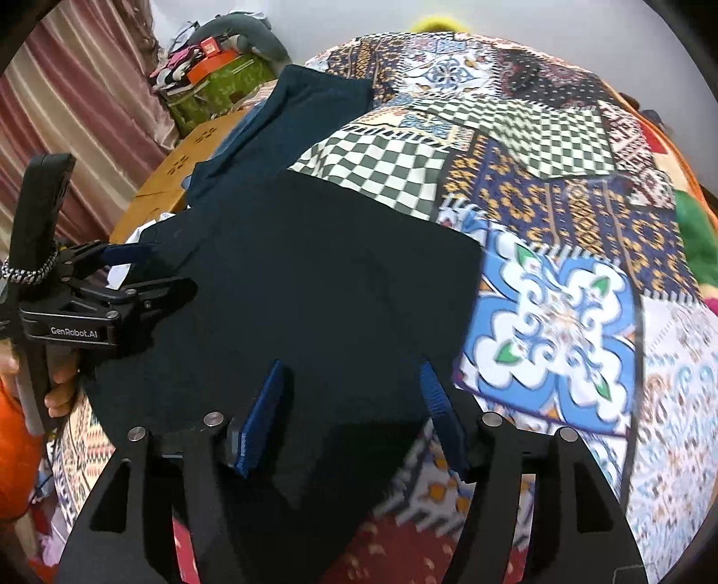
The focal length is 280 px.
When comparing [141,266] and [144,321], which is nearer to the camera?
[144,321]

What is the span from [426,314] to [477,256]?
0.159ft

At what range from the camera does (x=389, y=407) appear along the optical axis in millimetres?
111

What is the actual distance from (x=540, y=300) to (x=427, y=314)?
89 millimetres

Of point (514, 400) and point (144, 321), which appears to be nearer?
point (514, 400)

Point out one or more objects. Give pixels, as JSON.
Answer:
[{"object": "orange sleeve", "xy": [18, 449]}]

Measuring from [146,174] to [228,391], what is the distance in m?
1.727

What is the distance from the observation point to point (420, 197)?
206 mm

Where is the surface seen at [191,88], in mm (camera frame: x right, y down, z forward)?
(-852, -1120, 976)

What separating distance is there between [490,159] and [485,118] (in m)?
0.091

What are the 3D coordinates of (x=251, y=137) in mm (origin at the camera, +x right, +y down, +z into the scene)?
(-162, -261, 377)

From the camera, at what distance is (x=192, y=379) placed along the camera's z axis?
12.5cm

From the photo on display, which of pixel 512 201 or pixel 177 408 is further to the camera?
pixel 512 201

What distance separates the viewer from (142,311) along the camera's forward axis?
0.131 meters

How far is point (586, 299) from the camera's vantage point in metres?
0.144

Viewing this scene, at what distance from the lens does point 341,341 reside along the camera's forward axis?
0.129 m

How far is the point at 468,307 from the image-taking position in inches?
5.21

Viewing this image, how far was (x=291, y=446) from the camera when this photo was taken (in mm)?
101
